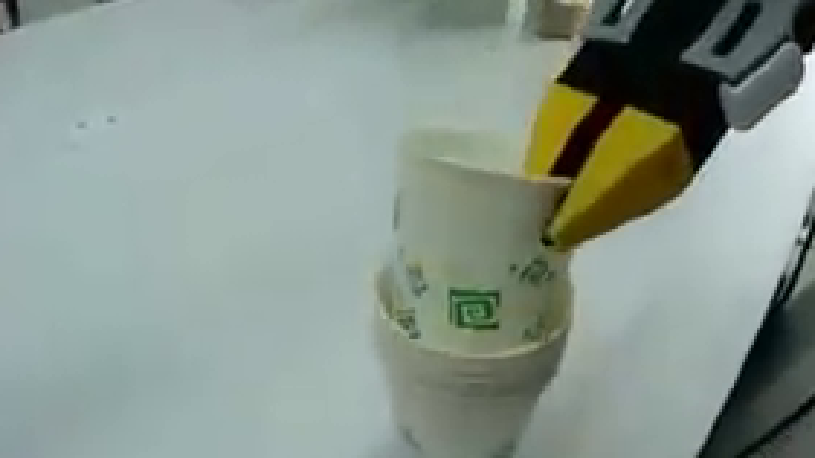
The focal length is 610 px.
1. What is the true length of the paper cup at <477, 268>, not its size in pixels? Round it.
Roughly 8 cm.
